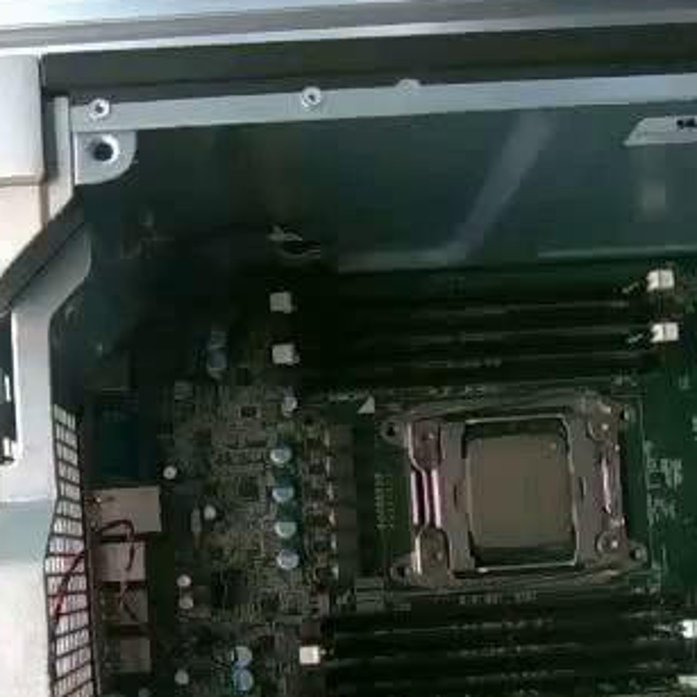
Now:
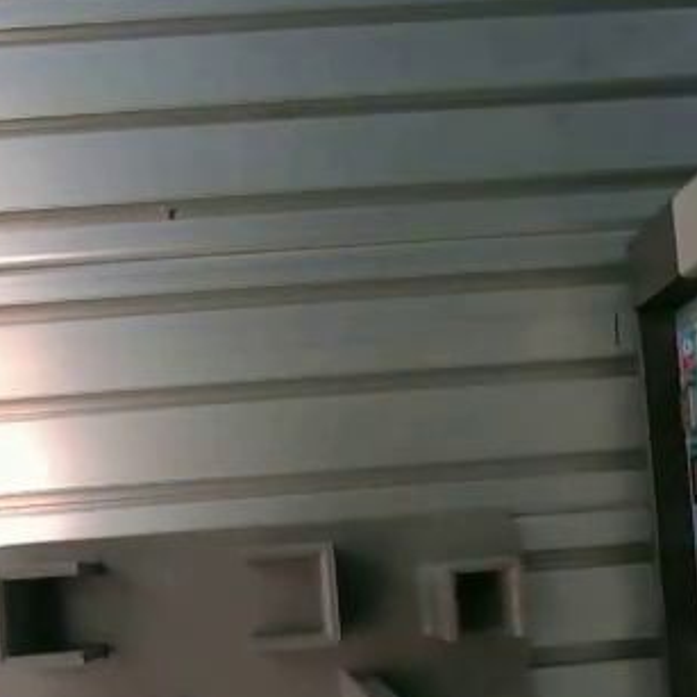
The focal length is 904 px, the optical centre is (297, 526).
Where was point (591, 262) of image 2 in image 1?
hidden
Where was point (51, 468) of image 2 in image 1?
out of view
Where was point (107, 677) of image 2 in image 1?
out of view
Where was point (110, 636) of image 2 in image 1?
out of view
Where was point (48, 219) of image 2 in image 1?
out of view
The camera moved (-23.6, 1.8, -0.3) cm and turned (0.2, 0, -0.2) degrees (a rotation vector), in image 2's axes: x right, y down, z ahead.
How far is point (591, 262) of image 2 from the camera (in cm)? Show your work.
Same point in image 1: hidden, so can't triangulate
Estimated depth ≈ 37.9 cm
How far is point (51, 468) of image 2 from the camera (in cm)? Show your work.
Same point in image 1: out of view, so can't triangulate
Estimated depth ≈ 37.1 cm
